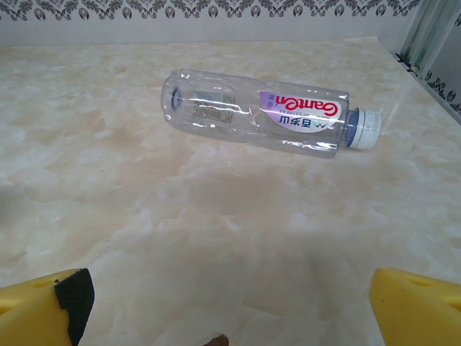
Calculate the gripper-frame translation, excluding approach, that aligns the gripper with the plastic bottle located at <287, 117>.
1.7 in right, 0.7 in up.
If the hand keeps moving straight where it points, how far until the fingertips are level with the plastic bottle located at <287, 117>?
About 5.9 in.
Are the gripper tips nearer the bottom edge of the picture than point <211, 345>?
No.
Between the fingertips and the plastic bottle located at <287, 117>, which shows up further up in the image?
The plastic bottle located at <287, 117>.
